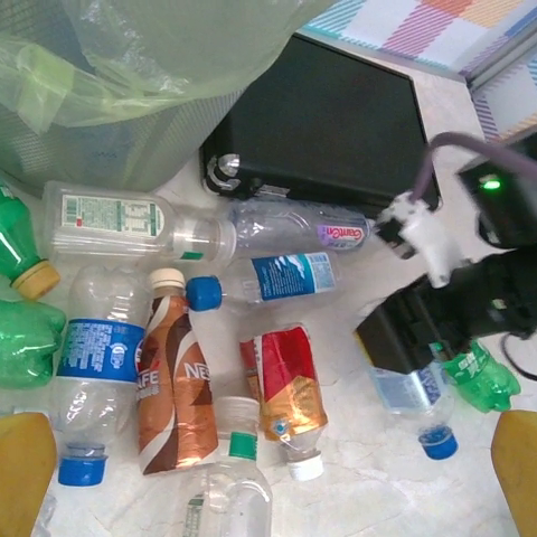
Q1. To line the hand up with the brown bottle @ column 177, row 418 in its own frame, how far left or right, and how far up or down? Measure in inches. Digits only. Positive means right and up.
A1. [-2.6, -6.4]

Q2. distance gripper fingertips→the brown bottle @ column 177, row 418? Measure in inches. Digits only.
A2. 9.6

